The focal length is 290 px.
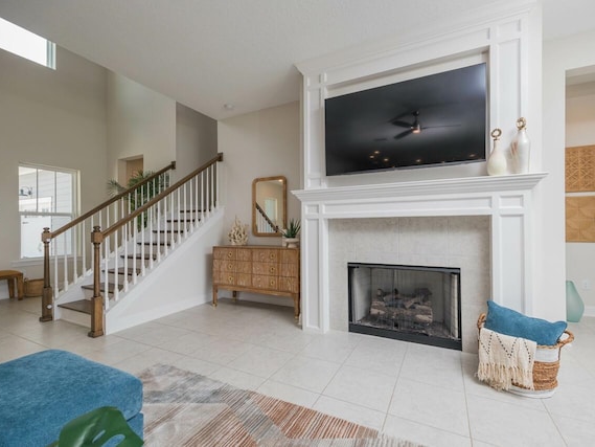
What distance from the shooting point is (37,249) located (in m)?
5.57

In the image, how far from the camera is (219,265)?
407cm

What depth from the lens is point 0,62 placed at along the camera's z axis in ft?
17.1

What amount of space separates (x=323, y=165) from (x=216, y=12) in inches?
63.4

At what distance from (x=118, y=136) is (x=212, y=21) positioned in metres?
5.06

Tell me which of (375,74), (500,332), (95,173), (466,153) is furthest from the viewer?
(95,173)

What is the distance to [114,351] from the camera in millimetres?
2663

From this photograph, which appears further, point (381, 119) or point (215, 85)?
point (215, 85)

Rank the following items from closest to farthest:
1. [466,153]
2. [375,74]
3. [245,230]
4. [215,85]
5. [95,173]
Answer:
[466,153], [375,74], [215,85], [245,230], [95,173]

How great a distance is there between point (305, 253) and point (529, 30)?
2.71 metres

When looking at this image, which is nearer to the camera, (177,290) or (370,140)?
(370,140)

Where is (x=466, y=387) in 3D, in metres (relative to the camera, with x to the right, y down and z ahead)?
(1.15, 1.11, 1.89)

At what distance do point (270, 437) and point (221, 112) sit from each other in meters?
4.24

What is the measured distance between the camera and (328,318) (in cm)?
303

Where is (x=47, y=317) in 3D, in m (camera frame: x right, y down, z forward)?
(-3.03, 1.15, 3.64)

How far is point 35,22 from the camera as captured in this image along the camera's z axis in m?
2.56

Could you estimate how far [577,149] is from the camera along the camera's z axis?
3.23m

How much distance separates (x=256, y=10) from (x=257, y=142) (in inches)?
85.8

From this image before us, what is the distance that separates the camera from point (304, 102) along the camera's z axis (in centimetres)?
313

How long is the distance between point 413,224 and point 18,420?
8.93ft

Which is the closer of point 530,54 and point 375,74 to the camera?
point 530,54

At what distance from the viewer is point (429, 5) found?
224 centimetres

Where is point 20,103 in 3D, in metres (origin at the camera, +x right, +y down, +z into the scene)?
(-4.98, -2.17, 5.41)
